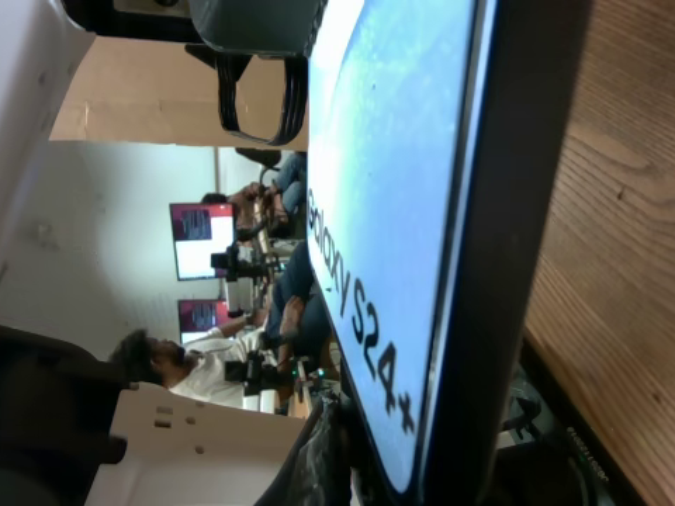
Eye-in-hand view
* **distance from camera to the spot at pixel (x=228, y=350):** 2116 millimeters
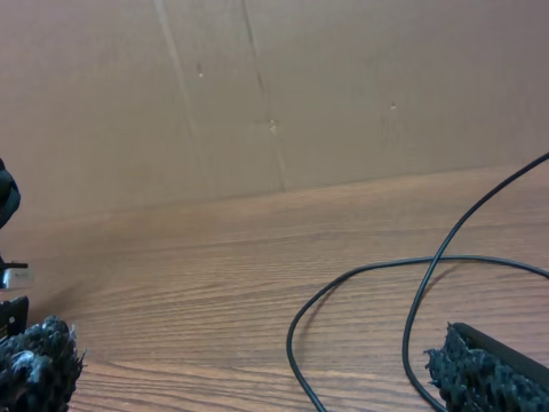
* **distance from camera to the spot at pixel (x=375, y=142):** 592 millimeters
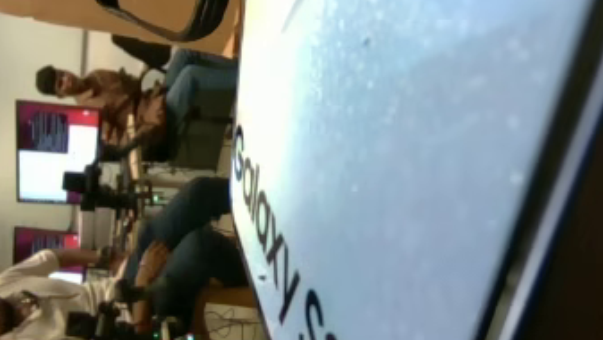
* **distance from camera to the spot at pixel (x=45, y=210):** 3616 millimeters
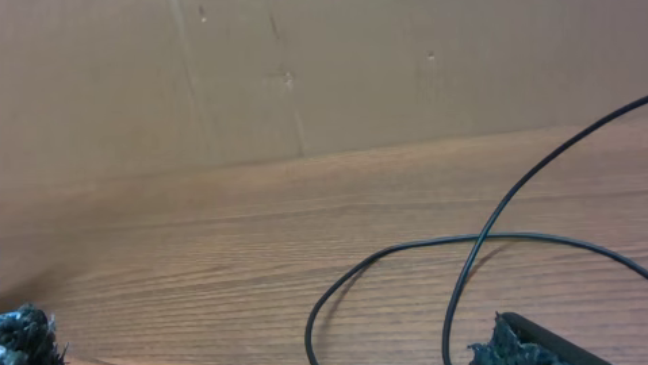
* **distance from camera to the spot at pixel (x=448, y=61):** 572 millimeters
